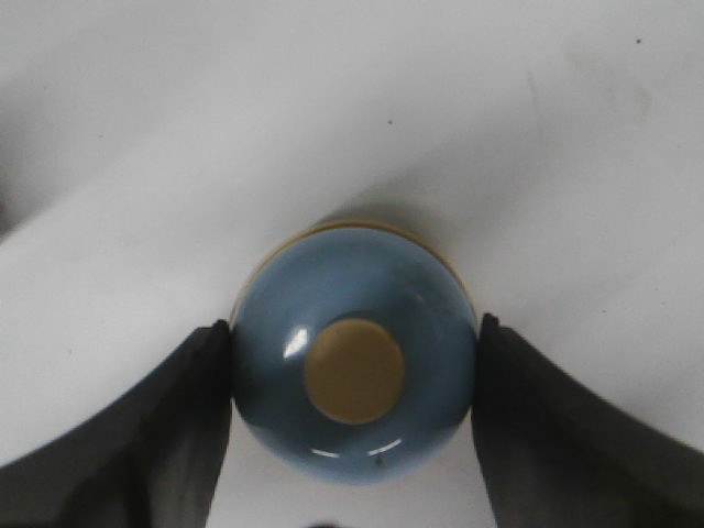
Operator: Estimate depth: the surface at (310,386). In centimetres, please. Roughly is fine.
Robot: The surface at (310,386) sits 11 centimeters from the camera.
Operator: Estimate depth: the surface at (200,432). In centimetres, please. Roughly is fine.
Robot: The surface at (200,432) sits 10 centimeters from the camera.
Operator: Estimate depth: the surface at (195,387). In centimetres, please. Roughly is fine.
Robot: The surface at (195,387) sits 10 centimeters from the camera.
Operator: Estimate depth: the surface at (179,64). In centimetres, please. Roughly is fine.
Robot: The surface at (179,64) sits 16 centimeters from the camera.
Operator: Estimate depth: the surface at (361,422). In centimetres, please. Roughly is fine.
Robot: The surface at (361,422) sits 11 centimeters from the camera.
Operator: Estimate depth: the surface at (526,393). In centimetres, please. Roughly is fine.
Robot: The surface at (526,393) sits 9 centimeters from the camera.
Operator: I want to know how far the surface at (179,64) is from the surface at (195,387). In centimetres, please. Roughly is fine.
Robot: The distance of the surface at (179,64) from the surface at (195,387) is about 10 centimeters.
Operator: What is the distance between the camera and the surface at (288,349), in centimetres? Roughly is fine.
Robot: The distance from the camera to the surface at (288,349) is 11 centimeters.
